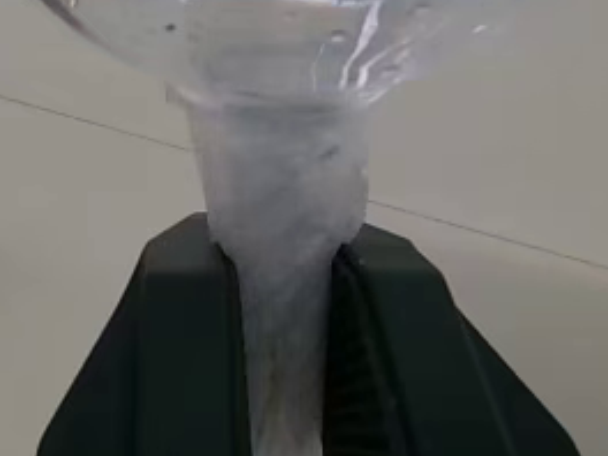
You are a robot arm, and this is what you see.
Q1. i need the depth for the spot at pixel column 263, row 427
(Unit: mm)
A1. 88

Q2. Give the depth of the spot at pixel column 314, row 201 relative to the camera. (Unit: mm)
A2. 82

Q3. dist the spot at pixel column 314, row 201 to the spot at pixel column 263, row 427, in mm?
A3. 22

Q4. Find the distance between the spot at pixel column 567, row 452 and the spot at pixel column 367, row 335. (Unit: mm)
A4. 16

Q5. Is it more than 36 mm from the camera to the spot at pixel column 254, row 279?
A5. yes

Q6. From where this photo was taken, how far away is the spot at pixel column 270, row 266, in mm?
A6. 83

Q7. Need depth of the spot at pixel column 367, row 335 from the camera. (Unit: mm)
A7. 75

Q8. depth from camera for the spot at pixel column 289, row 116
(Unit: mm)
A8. 80

